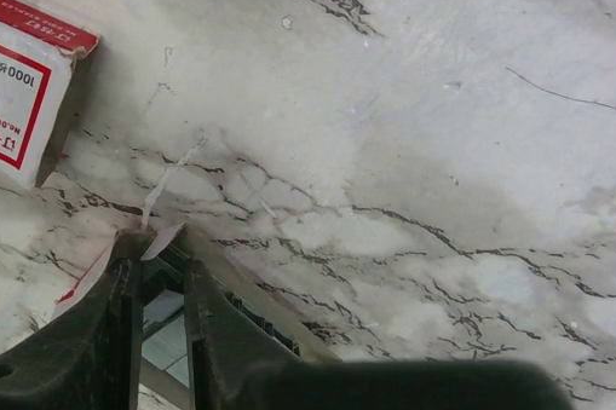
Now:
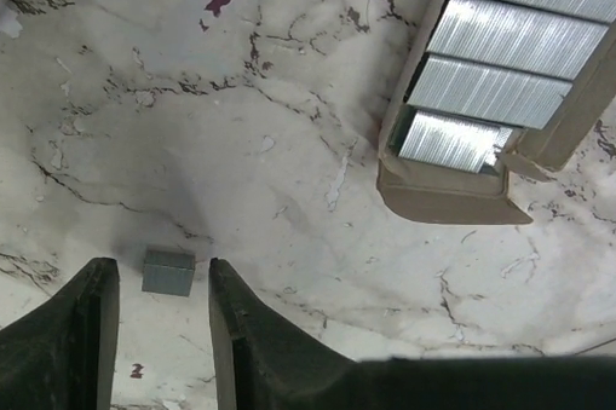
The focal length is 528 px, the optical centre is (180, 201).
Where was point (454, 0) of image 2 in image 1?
hidden
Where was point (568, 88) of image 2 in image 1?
out of view
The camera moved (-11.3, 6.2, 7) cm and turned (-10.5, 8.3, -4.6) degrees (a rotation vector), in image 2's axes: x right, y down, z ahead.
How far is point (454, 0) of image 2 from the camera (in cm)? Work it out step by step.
In image 1: hidden, so can't triangulate
Depth ≈ 10.5 cm
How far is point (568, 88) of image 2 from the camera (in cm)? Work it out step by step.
In image 1: out of view, so can't triangulate
Depth ≈ 11.5 cm
